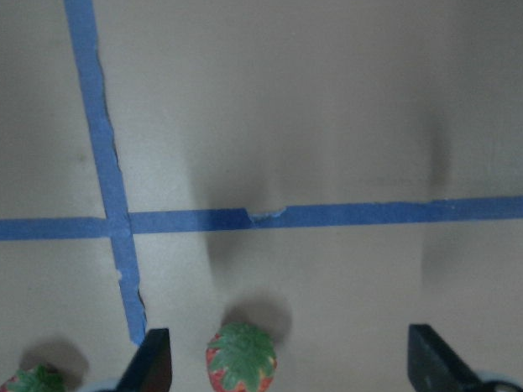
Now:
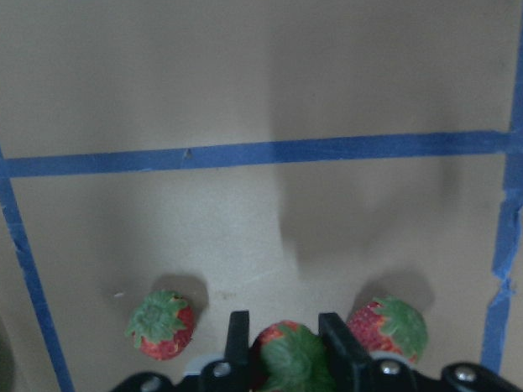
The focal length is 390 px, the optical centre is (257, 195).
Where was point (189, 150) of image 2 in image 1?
out of view
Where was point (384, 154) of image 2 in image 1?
[3, 237]
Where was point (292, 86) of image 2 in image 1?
out of view
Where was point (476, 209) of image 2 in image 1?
[101, 286]
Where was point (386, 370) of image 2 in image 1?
on the gripper
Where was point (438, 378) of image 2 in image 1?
on the gripper
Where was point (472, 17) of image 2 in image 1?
[44, 115]
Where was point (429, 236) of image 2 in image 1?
[67, 309]
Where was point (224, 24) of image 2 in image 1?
out of view
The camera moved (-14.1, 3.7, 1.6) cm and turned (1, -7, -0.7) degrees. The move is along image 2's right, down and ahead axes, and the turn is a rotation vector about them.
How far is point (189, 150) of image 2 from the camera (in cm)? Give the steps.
Same point in image 1: out of view, so can't triangulate
Estimated depth ≈ 17.5 cm
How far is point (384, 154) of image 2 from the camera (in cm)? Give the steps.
Same point in image 1: (3, 237)
Lens distortion: small
Without the rotation = (3, 237) rotated by (-1, 7, 0.7) degrees = (65, 238)
Parallax in x = 65 − 384 = -319 px
Pixels from centre = 65 − 257 = -192 px
Depth = (focal length × move right − pixels from centre × move ahead) ÷ parallax = (390 × (-14.1) − (-192) × 1.6) ÷ (-319) = (-5499 − (-307.2)) ÷ (-319) = -5191.8 ÷ (-319) = 16.3 cm
